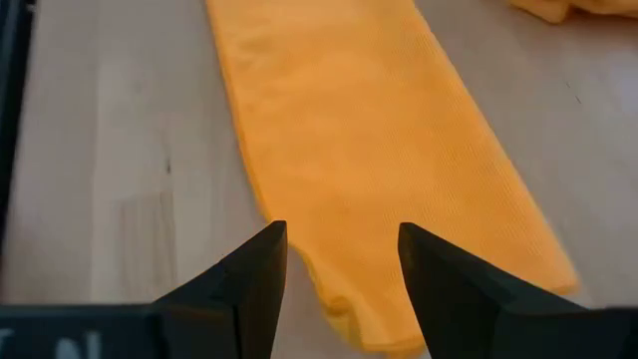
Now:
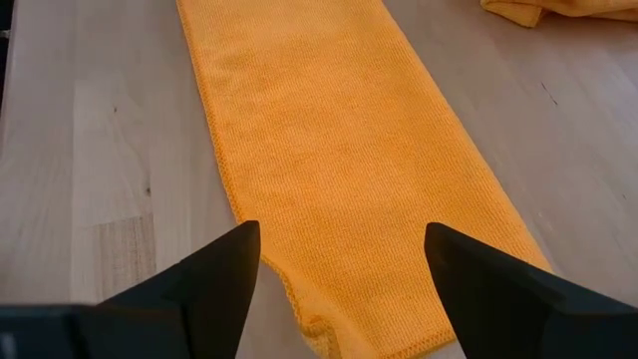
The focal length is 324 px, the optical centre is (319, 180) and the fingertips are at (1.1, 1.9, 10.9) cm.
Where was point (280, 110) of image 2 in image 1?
[303, 95]
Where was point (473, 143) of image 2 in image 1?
[493, 135]
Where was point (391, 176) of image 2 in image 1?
[411, 165]
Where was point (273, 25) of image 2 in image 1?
[297, 12]
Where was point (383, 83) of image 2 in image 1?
[405, 73]
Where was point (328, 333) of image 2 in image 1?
[349, 313]
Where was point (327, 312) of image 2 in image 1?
[347, 293]
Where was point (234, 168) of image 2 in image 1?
[255, 148]
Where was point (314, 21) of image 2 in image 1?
[338, 9]
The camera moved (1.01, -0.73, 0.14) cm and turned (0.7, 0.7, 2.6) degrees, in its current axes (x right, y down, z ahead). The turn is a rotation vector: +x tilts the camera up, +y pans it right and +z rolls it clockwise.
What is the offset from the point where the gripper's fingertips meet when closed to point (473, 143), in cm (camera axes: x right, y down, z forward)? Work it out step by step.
Same point in image 1: (493, 135)
Lens distortion: small
Without the rotation = (493, 135) rotated by (-0.7, -0.7, -2.6) degrees = (486, 132)
Shift in x = 486 - 473 = 13 px
Pixels from centre = 486 - 319 = 167 px
Depth = (focal length * move right - pixels from centre * move ahead) / shift = (324 * 1.01 - 167 * 0.14) / 13 = (327.24 - 23.38) / 13 = 303.86 / 13 = 23.4 cm
Right of the camera = (x - centre x) * depth / focal length = (473 - 319) * 23.4 / 324 = 11.1 cm
Down from the camera = (y - centre y) * depth / focal length = (143 - 180) * 23.4 / 324 = -2.7 cm
Offset = (right, down, depth) - fingertips = (11.1, -2.7, 23.4) - (1.1, 1.9, 10.9) = (10.0, -4.6, 12.5) cm
Between the fingers? no
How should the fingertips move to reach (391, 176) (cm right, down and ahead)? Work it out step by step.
Same point in image 1: (411, 165)
Lens distortion: small
Without the rotation = (411, 165) rotated by (-0.7, -0.7, -2.6) degrees = (406, 165)
Shift in x = 406 - 391 = 15 px
Pixels from centre = 406 - 319 = 87 px
Depth = (focal length * move right - pixels from centre * move ahead) / shift = (324 * 1.01 - 87 * 0.14) / 15 = (327.24 - 12.18) / 15 = 315.06 / 15 = 21.0 cm
Right of the camera = (x - centre x) * depth / focal length = (391 - 319) * 21.0 / 324 = 4.7 cm
Down from the camera = (y - centre y) * depth / focal length = (176 - 180) * 21.0 / 324 = -0.3 cm
Offset = (right, down, depth) - fingertips = (4.7, -0.3, 21.0) - (1.1, 1.9, 10.9) = (3.6, -2.2, 10.1) cm
Between the fingers? no
